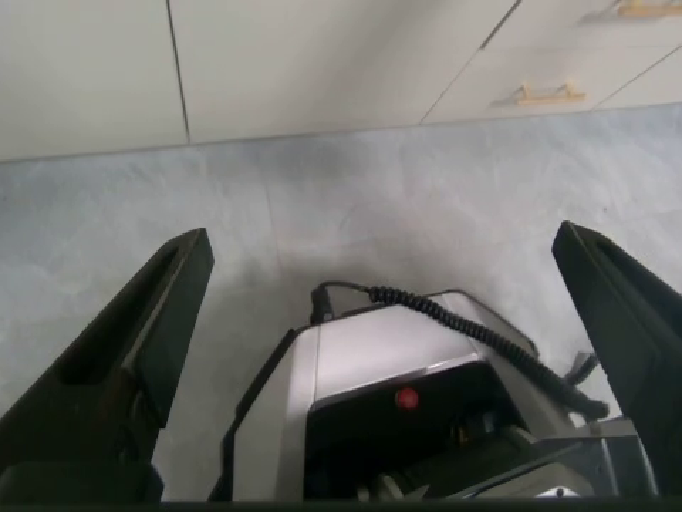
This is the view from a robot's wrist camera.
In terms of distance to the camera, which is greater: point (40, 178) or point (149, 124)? Point (40, 178)
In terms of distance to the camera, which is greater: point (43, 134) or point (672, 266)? Point (672, 266)
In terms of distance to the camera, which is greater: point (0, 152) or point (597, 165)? Point (597, 165)
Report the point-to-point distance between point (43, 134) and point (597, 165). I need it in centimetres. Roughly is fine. Around 109 centimeters
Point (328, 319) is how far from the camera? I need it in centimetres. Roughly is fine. Around 59 centimeters
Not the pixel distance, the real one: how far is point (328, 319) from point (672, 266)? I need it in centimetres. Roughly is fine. Around 91 centimeters
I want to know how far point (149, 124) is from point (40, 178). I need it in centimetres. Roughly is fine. Around 26 centimeters
